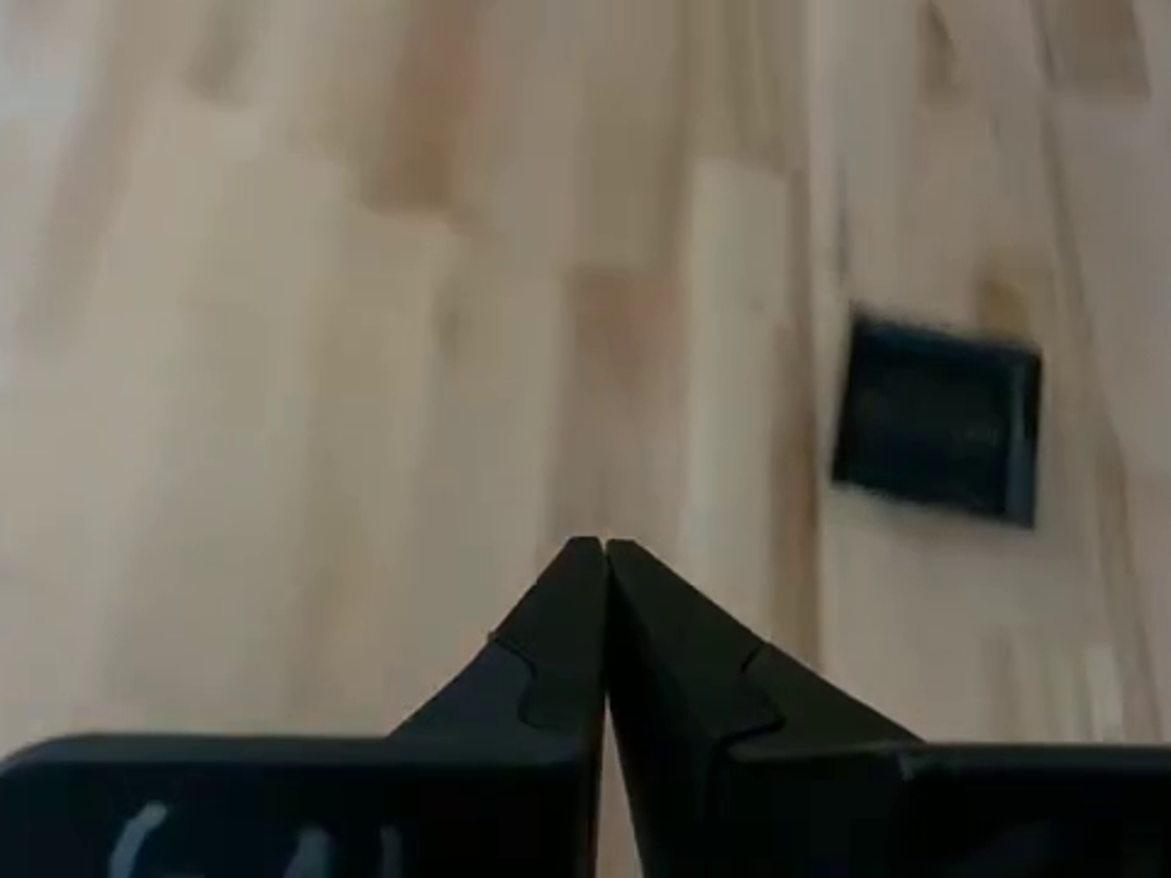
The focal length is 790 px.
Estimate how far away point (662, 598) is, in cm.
8.5
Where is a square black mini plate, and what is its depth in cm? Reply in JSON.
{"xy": [940, 406], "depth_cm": 25.4}
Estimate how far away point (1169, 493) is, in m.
0.25
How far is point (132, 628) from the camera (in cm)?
24.4
